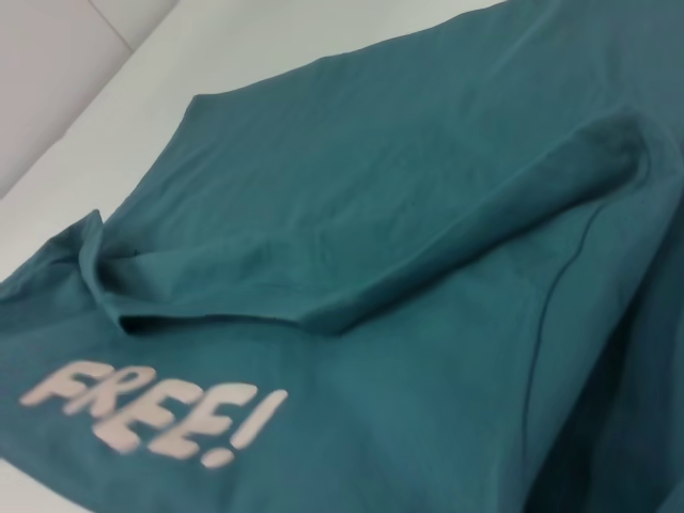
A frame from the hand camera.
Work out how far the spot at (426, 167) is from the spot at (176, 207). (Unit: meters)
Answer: 0.245 m
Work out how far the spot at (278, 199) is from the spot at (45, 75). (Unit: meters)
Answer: 0.678 m
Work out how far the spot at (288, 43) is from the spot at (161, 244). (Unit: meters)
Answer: 0.295 m
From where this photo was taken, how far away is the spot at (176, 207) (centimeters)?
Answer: 58.1 cm
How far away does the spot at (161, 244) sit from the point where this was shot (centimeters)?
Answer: 54.9 cm
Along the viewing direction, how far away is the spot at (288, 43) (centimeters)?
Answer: 71.6 cm
